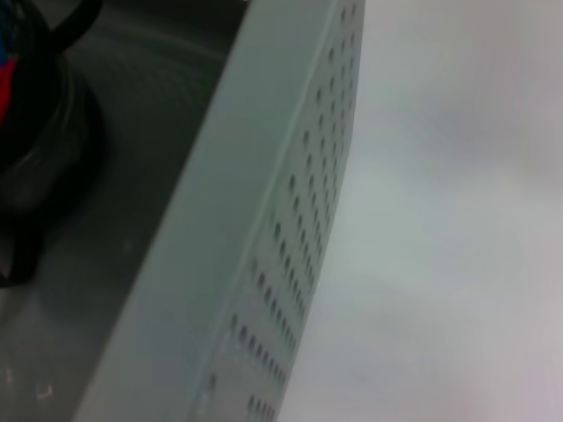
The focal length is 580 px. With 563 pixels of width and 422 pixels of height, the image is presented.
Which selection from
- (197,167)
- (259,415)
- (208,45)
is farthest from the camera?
(208,45)

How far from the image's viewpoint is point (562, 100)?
0.236 meters

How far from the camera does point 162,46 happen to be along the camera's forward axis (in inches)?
10.26

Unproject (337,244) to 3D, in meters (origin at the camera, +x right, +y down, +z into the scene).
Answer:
(0.021, 0.013, 0.221)

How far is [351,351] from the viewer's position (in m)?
0.205

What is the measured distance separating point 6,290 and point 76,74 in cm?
8.7

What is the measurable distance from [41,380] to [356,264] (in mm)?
122

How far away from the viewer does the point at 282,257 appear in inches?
5.02

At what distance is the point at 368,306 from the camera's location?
0.691 ft

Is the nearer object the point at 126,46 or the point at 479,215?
the point at 479,215

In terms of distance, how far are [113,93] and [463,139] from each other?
14.7 cm

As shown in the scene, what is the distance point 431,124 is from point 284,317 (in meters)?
0.119

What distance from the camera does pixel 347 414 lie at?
197 millimetres

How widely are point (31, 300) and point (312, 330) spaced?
10.8 cm

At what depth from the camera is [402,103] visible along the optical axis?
0.242 m

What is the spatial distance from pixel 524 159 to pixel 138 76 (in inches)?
6.40

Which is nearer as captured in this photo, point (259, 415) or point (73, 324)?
point (259, 415)

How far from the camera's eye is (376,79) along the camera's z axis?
248 millimetres

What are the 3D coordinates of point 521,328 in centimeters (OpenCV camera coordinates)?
(8.1, 4.0, 20.3)

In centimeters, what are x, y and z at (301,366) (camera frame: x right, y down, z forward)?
(0.7, 5.5, 20.5)

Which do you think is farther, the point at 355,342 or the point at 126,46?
the point at 126,46

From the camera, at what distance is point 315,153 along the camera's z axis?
134mm

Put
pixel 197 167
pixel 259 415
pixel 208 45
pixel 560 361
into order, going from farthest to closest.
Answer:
pixel 208 45, pixel 560 361, pixel 259 415, pixel 197 167
